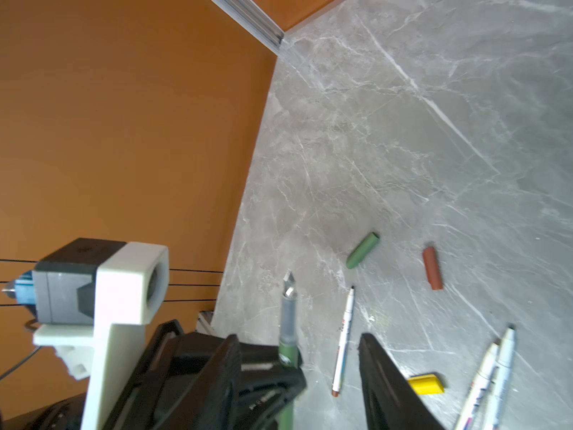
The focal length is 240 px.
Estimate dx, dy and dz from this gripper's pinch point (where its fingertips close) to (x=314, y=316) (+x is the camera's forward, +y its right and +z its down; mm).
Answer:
(273, 40, 97)

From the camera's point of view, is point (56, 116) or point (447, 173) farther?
point (56, 116)

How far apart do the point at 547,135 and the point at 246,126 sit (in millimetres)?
587

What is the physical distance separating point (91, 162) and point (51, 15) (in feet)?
0.751

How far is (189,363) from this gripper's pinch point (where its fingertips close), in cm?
9.7

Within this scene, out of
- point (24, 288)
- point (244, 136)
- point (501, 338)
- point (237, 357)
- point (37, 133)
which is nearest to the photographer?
point (237, 357)

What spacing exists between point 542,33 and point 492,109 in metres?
0.075

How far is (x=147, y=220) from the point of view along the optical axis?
1.812ft

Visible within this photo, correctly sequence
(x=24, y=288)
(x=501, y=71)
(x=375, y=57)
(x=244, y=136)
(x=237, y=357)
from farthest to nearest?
(x=244, y=136), (x=375, y=57), (x=501, y=71), (x=24, y=288), (x=237, y=357)

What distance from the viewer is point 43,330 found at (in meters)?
0.115

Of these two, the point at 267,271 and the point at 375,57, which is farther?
the point at 267,271

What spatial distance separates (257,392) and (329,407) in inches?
9.59

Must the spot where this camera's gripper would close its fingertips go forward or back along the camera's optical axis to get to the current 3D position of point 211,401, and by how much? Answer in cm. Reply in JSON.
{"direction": "back", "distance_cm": 2.7}

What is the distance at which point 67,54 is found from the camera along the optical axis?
436 millimetres

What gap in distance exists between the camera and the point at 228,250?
681 millimetres

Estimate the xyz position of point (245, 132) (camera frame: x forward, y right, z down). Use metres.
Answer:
(0.654, -0.110, -0.209)

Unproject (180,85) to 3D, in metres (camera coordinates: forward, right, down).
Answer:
(0.547, -0.236, -0.272)

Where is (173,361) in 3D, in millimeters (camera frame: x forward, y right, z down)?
(155, -69, 84)

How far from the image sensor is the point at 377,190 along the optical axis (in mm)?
327

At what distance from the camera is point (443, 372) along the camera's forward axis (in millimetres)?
235

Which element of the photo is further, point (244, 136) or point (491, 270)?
point (244, 136)

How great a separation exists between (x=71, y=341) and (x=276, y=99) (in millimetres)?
564

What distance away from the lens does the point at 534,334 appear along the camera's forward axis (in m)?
0.192

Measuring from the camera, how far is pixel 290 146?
49.8cm

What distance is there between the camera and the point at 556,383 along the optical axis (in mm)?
179

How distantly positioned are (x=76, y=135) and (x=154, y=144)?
125 millimetres

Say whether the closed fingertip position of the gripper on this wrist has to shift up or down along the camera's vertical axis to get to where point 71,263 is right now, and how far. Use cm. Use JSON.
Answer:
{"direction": "up", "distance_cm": 2.8}
